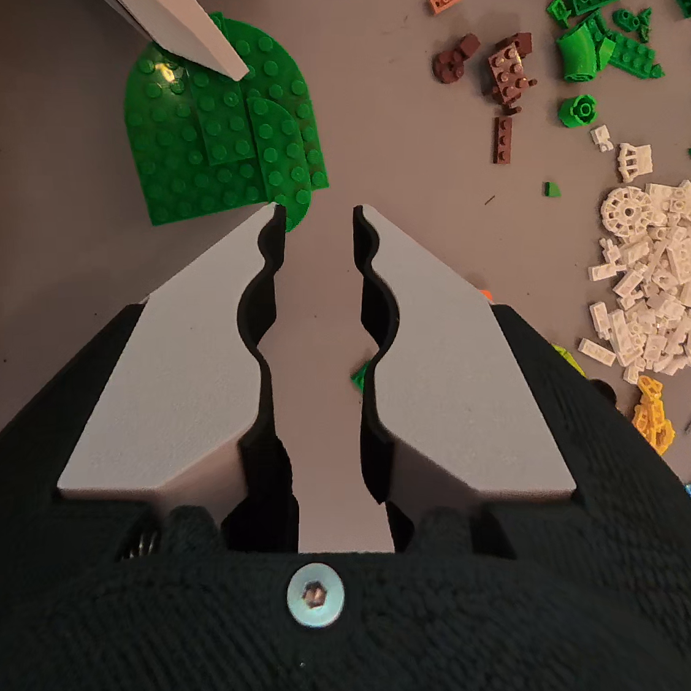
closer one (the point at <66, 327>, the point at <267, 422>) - The point at <267, 422>.
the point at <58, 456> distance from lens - 7 cm.
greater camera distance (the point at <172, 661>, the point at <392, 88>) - The point at <392, 88>.
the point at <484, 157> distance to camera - 25 cm.
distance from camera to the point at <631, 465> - 7 cm.
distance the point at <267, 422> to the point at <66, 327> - 17 cm.
